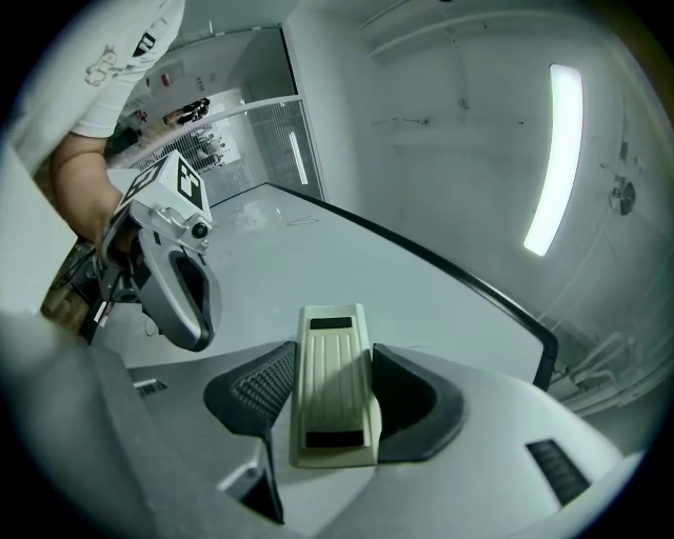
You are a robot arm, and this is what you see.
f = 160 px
Pick the farther one: the spot at 349,277 or the spot at 218,276.
[1] the spot at 218,276
[2] the spot at 349,277
Answer: [1] the spot at 218,276
What's the straight distance from the spot at 382,152 over to the spot at 328,177?
[1] 306.8 centimeters
[2] 135.1 centimeters
[3] 89.7 centimeters
[4] 203.6 centimeters
Answer: [3] 89.7 centimeters
Check which of the spot at 382,152 and the spot at 304,339 is farther from the camera.
[1] the spot at 382,152
[2] the spot at 304,339
Answer: [1] the spot at 382,152
What is the depth value of the spot at 297,199?
[1] 24.6 centimeters
[2] 13.2 centimeters
[3] 45.8 centimeters
[4] 7.0 centimeters
Answer: [3] 45.8 centimeters
